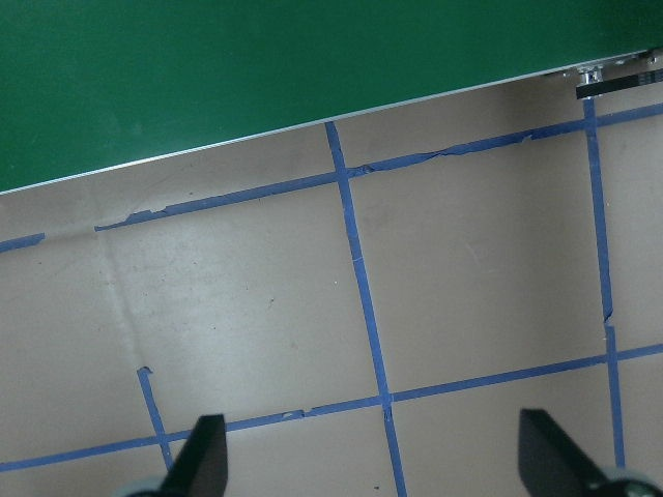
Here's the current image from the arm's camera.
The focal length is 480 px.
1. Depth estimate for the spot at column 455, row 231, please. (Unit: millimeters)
~475 mm
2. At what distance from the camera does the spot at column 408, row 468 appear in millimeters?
~528 mm
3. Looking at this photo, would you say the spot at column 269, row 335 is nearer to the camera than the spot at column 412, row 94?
Nope
